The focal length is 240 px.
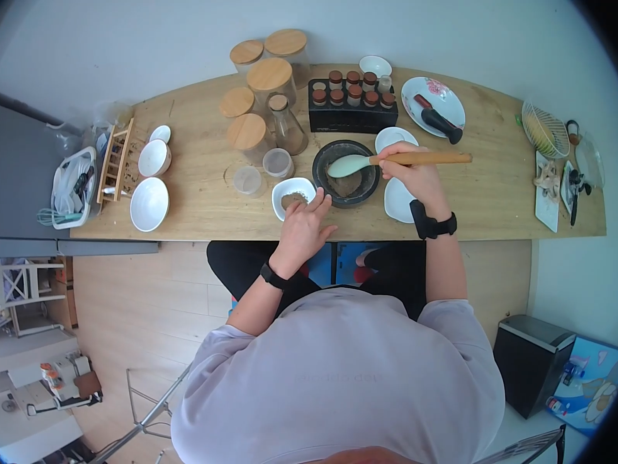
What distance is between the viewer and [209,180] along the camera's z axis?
1.927 ft

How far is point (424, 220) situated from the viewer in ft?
1.20

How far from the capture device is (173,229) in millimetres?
593

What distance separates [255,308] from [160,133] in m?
0.63

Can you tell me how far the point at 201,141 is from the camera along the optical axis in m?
0.60

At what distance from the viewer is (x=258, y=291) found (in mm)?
401

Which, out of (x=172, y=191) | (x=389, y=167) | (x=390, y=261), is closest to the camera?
(x=389, y=167)

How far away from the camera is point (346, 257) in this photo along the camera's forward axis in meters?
1.13

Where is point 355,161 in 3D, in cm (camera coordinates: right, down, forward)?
(9.1, -13.3, 43.3)

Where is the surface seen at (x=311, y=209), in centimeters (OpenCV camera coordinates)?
(0.5, -4.0, 42.2)

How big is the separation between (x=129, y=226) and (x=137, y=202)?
12.1 centimetres

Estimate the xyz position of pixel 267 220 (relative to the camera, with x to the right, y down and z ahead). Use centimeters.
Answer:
(-9.9, -2.8, 56.7)

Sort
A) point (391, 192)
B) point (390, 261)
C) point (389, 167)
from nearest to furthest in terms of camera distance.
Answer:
point (389, 167) < point (391, 192) < point (390, 261)

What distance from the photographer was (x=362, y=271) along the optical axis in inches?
39.75

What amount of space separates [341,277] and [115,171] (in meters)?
1.07

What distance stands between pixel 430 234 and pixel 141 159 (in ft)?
2.42

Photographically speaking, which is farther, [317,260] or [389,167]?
[317,260]

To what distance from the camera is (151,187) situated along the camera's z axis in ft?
1.76

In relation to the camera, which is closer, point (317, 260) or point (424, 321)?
point (424, 321)

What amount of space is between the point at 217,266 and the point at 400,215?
53.3 cm

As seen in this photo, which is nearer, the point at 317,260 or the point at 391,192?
the point at 391,192

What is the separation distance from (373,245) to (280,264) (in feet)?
2.61

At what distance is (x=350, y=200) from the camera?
1.532 feet
